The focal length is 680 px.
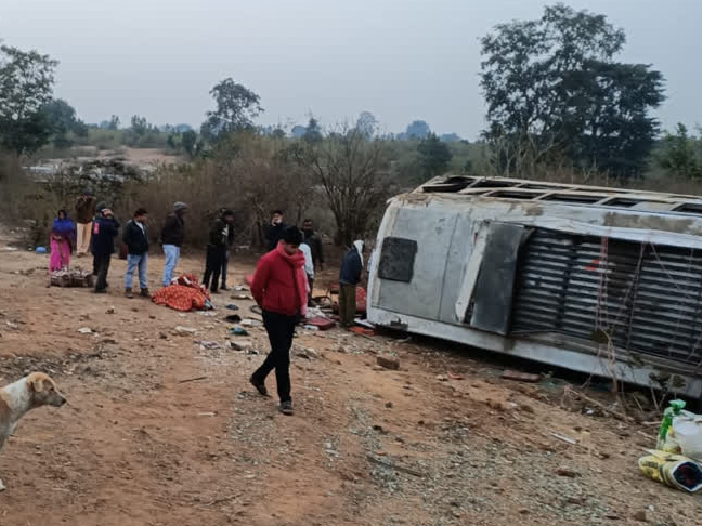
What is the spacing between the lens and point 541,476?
559 centimetres

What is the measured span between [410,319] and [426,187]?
7.35ft

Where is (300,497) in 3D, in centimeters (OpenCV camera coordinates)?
(-34, 158, 460)

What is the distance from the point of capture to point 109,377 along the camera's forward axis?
647cm

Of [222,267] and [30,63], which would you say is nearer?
[222,267]

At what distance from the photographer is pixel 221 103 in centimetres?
4017

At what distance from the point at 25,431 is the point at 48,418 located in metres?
0.29

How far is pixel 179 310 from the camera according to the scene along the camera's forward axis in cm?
1029

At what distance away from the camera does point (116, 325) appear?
28.6ft

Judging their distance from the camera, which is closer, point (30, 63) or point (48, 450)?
point (48, 450)

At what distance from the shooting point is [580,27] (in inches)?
1216

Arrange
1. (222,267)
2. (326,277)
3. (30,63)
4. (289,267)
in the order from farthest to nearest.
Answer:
1. (30,63)
2. (326,277)
3. (222,267)
4. (289,267)

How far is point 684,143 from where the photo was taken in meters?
23.5

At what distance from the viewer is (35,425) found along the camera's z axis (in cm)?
501

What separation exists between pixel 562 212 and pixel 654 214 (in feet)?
3.61

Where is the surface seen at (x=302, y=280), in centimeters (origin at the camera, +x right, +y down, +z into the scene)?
(-43, 16, 604)

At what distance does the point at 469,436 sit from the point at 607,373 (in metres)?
2.80

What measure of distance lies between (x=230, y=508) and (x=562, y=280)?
5790 mm

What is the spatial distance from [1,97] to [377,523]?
1181 inches

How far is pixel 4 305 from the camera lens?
906 centimetres

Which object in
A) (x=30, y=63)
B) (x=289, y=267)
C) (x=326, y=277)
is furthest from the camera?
(x=30, y=63)

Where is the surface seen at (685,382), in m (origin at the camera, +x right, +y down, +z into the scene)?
(3.76, 1.35, 7.70)

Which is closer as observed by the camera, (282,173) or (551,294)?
(551,294)
